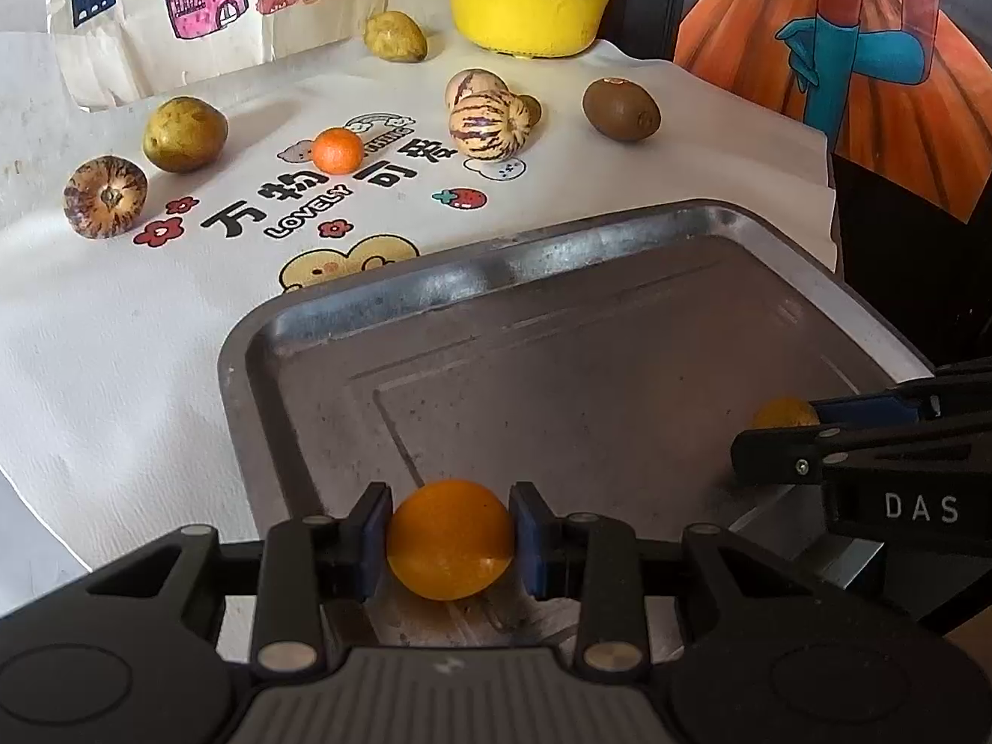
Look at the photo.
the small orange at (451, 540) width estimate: 0.03 m.
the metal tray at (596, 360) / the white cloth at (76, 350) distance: 0.24 m.
